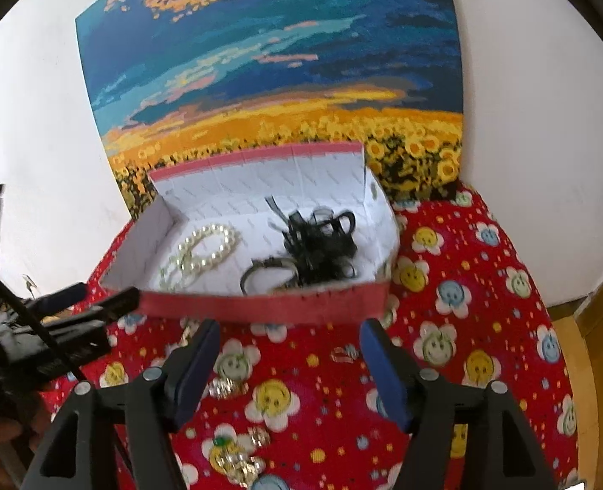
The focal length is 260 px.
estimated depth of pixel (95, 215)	437 mm
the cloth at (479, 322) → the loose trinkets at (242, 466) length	213 mm
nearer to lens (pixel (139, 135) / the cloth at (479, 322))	the cloth at (479, 322)
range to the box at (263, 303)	182 mm
